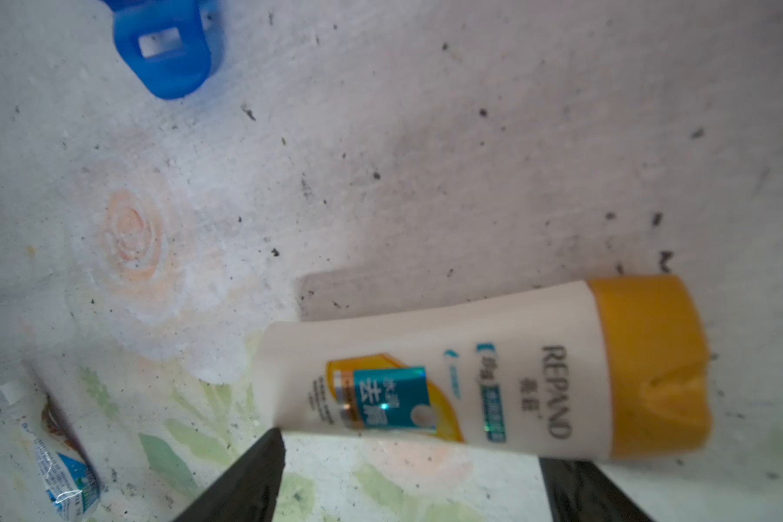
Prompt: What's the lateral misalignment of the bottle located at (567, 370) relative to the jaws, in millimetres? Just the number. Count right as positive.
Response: +36

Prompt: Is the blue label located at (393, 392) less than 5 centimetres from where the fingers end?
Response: yes

